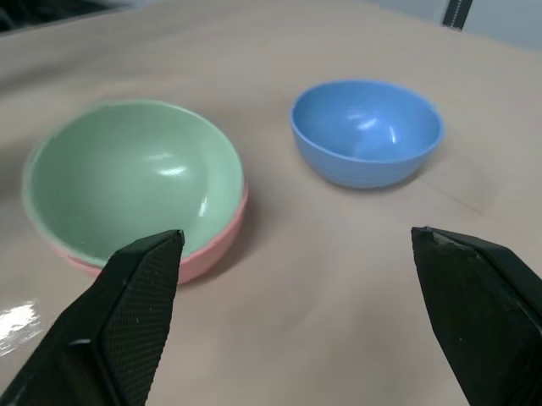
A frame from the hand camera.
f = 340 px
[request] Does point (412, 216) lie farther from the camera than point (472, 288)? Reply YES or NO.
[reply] YES.
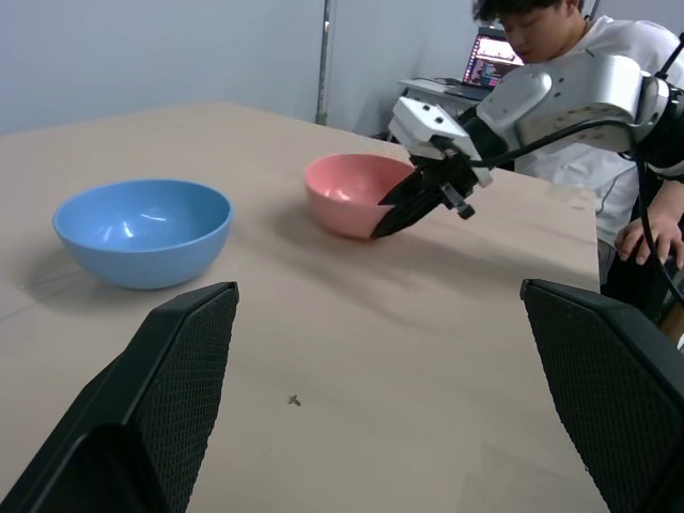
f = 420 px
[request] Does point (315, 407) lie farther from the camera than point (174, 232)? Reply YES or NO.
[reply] NO.
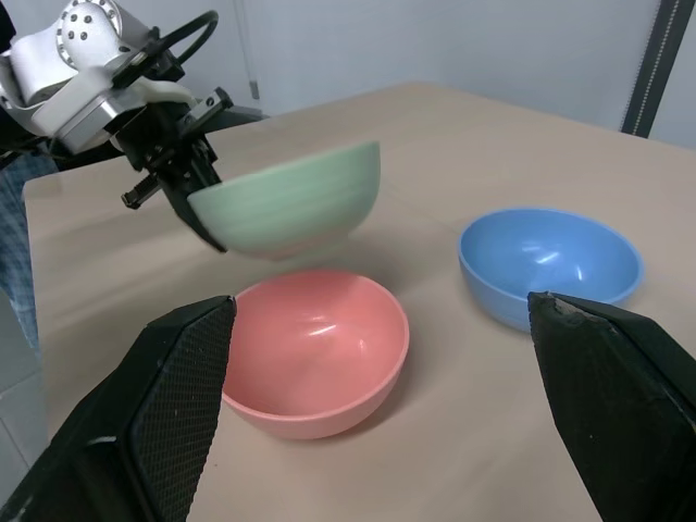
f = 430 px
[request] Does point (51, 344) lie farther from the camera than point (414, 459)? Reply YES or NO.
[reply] YES.
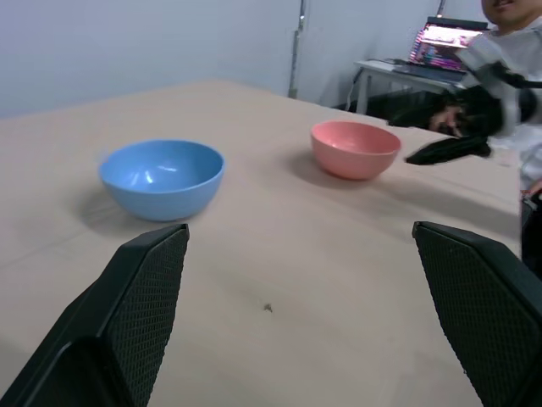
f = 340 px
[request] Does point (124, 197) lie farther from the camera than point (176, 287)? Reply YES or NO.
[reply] YES.
